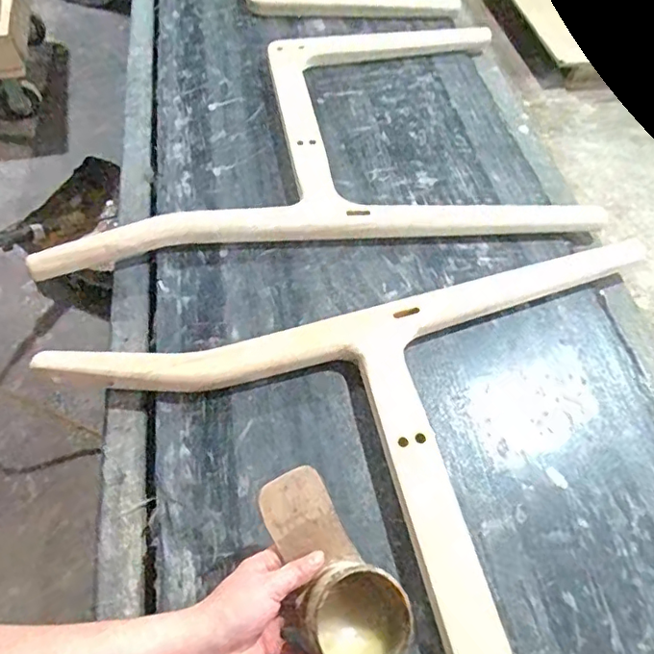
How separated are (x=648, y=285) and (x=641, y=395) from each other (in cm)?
116.8

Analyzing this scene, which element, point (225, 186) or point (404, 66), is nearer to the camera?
point (225, 186)

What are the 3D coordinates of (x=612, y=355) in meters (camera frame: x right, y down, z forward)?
(0.355, 0.035, 0.692)

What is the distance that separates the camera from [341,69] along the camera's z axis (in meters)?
1.015

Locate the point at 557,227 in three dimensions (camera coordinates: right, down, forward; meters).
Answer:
(0.335, -0.145, 0.807)

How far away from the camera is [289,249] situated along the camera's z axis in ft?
2.509

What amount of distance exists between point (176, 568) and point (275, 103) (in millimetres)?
729

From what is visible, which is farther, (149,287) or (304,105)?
(304,105)

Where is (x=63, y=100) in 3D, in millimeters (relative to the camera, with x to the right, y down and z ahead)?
(-1037, -893, 2190)

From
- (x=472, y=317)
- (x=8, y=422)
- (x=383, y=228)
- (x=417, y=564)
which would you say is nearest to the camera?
(x=417, y=564)

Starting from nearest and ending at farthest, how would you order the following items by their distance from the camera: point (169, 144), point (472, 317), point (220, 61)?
point (472, 317) < point (169, 144) < point (220, 61)

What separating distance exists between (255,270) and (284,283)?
0.143 ft

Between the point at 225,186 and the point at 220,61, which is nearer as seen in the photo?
the point at 225,186

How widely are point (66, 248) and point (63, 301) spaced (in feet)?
3.138

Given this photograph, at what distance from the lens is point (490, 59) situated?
1072mm

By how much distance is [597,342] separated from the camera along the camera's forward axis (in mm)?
701

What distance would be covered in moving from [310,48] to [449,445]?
76.6 centimetres

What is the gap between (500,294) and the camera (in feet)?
2.365

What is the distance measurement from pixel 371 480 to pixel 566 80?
2.137m

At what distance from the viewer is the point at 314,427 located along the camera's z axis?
62.2 cm

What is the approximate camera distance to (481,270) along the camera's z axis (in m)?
0.756

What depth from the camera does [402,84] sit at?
1.000 metres

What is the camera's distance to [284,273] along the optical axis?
74.3cm
